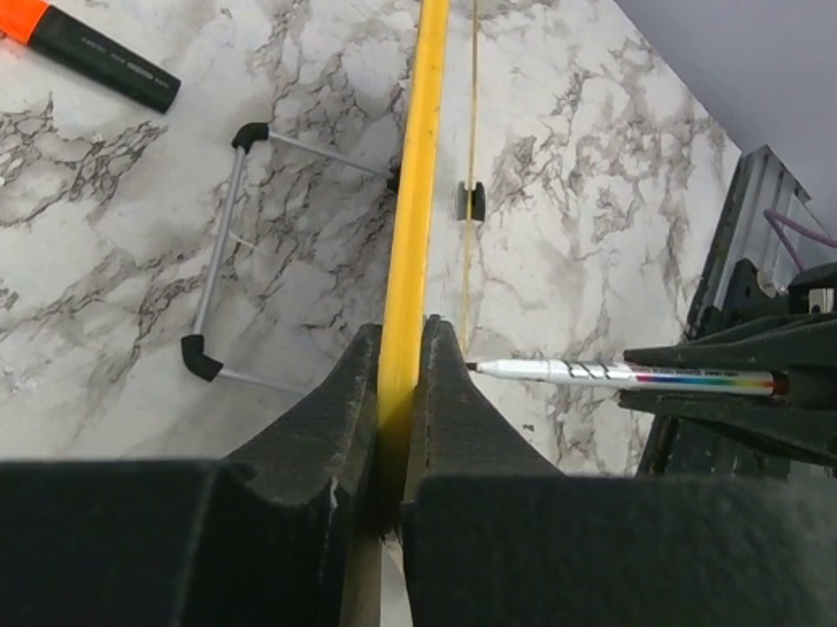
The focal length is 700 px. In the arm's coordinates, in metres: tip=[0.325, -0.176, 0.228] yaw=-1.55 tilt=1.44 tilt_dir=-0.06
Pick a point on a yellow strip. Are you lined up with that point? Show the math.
Yellow strip: at (403, 313)
Spot straight below the gripper: (152, 508)
Gap right in the picture ~ -0.015 m, ignoring height (the point only appears right of the landing spot because of the viewpoint)
Gap up in the picture ~ -0.009 m, ignoring height (the point only appears above the landing spot because of the viewpoint)
Picture right, in the arm's axes = (cos(yaw), sin(yaw)) = (cos(-1.55), sin(-1.55)) = (0.021, -1.000)
Picture up, in the arm's axes = (-sin(yaw), cos(yaw)) = (1.000, 0.021)
Move = gap right * picture right + gap up * picture up = -0.015 * (0.021, -1.000) + (-0.009) * (1.000, 0.021) = (-0.009, 0.015) m
New position = tip + move = (0.325, -0.176) + (-0.009, 0.015) = (0.316, -0.161) m
Distance to move = sqrt((-0.009)**2 + 0.015**2) = 0.017 m
Lined up (within 0.02 m)? 0.017 < 0.02, so yes
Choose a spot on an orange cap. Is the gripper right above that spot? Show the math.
Orange cap: at (5, 7)
Spot straight below the gripper: (152, 508)
Gap right in the picture ~ -0.120 m
Gap up in the picture ~ 0.219 m
Picture right, in the arm's axes = (cos(yaw), sin(yaw)) = (cos(-1.55), sin(-1.55)) = (0.021, -1.000)
Picture up, in the arm's axes = (-sin(yaw), cos(yaw)) = (1.000, 0.021)
Move = gap right * picture right + gap up * picture up = -0.120 * (0.021, -1.000) + 0.219 * (1.000, 0.021) = (0.216, 0.125) m
New position = tip + move = (0.325, -0.176) + (0.216, 0.125) = (0.541, -0.051) m
Distance to move = sqrt(0.216**2 + 0.125**2) = 0.250 m
Lined up (within 0.02 m)? 0.250 >= 0.02, so no
